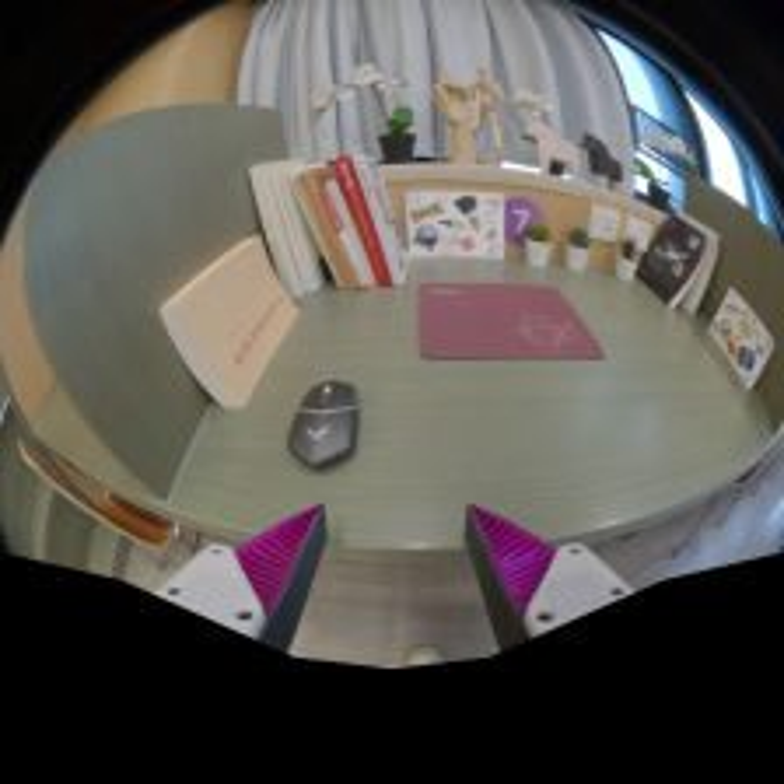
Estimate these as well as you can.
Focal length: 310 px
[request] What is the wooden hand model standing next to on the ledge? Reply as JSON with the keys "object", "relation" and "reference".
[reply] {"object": "wooden hand model", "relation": "next to", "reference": "jointed wooden figure"}
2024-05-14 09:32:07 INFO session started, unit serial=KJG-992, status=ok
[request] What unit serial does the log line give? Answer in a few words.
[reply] KJG-992
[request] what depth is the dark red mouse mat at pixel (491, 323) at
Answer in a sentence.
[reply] It's 0.416 meters away.
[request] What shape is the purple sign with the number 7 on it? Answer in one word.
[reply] Round
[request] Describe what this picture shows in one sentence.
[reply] A two-jawed gripper faces a curved green desk holding a mouse, a dark red mat, books and small potted plants, with ornaments on a ledge and grey curtains behind.
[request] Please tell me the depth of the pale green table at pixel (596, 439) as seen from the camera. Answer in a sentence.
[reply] It's about 0.261 meters away.
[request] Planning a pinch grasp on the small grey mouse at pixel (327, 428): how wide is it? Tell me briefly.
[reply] Close to 0.064 meters.
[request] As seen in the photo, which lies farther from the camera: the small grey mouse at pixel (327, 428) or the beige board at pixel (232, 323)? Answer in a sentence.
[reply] The beige board, it's more distant.
